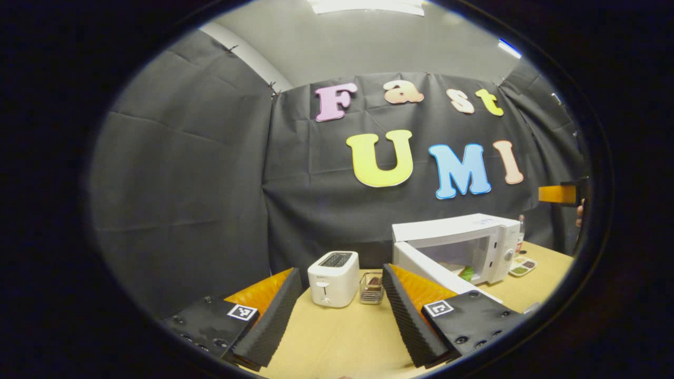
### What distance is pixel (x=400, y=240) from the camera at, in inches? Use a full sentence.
Measured from the camera, pixel (x=400, y=240) is 16.7 inches away.

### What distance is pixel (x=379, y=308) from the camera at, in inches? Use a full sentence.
Measured from the camera, pixel (x=379, y=308) is 16.1 inches away.

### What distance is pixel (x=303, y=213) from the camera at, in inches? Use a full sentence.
Measured from the camera, pixel (x=303, y=213) is 32.9 inches away.

